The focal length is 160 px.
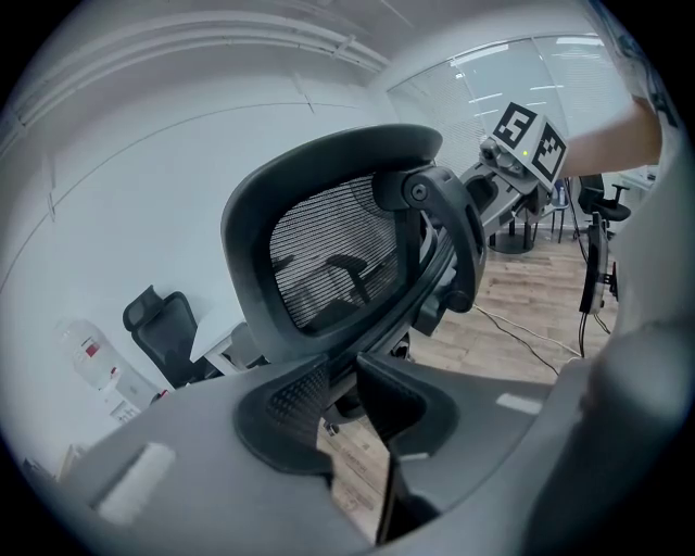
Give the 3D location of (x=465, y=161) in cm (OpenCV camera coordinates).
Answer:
(176.5, -165.5, 174.4)

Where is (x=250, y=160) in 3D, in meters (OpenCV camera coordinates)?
(-0.764, -0.946, 1.065)

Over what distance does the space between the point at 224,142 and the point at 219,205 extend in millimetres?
549

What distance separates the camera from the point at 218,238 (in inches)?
39.49

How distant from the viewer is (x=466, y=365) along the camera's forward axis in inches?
30.87

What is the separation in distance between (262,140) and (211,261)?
3.637 ft

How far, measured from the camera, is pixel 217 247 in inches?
39.51

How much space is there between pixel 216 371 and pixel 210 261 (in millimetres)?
766

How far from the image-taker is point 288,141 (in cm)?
124.3

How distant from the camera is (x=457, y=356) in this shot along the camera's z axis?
853mm

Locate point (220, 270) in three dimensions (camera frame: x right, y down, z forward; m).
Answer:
(-0.898, -0.031, 1.031)

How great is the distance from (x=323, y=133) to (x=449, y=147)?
182.4 centimetres

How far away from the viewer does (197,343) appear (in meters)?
0.602

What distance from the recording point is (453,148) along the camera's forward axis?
1.741m

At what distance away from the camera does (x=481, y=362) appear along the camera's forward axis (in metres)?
0.747

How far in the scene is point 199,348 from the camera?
558 millimetres
